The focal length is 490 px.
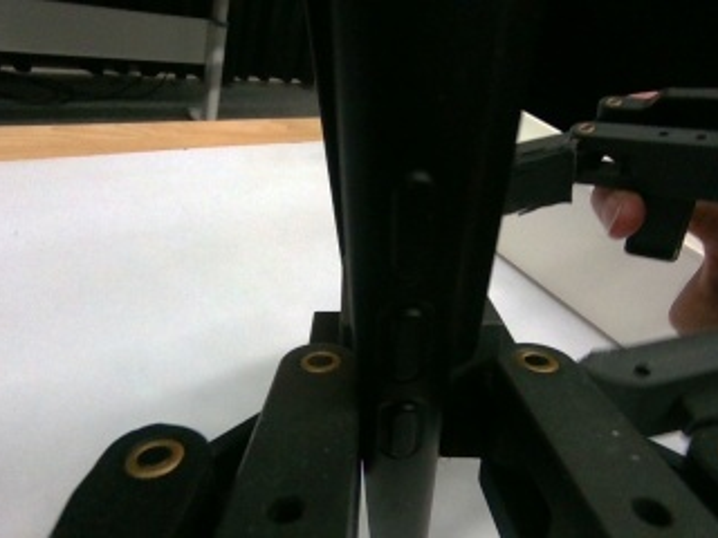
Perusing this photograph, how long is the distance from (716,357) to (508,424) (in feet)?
0.234

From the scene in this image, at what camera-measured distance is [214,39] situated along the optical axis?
1.693 meters

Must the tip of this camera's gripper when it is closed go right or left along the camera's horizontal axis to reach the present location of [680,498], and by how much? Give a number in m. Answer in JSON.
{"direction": "right", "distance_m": 0.025}

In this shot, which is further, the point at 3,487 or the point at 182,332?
the point at 182,332

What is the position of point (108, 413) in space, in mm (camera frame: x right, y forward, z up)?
(-112, 217, -65)

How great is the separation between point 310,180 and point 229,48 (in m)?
2.105

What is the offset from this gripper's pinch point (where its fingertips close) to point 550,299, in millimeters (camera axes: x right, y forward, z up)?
(150, 289, -17)

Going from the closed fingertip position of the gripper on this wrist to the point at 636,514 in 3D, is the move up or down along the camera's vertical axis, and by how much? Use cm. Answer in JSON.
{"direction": "down", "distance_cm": 1.8}

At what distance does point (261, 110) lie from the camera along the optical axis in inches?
87.64

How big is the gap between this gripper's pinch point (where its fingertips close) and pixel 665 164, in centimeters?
10.4

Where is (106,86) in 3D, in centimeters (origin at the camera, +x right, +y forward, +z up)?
(-101.8, 194.4, 73.8)

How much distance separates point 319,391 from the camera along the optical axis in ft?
0.231

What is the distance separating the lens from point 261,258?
33.7 centimetres

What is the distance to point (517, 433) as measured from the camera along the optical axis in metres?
0.069

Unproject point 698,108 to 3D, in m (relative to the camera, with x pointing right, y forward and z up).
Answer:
(0.116, 0.167, 0.055)

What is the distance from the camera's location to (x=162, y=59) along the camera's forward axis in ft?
5.452

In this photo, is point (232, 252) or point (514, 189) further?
point (232, 252)

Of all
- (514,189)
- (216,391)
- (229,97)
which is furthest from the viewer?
(229,97)

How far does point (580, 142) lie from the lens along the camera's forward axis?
16.7 cm

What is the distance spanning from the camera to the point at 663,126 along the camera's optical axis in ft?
0.573

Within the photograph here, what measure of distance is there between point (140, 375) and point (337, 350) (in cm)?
19.0

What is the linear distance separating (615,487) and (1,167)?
0.409m

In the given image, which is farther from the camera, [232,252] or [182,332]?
[232,252]

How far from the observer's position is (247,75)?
2400 millimetres

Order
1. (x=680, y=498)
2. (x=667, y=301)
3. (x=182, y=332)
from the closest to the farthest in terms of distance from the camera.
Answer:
(x=680, y=498)
(x=182, y=332)
(x=667, y=301)

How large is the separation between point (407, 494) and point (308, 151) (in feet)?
1.477

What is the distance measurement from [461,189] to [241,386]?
22.2 centimetres
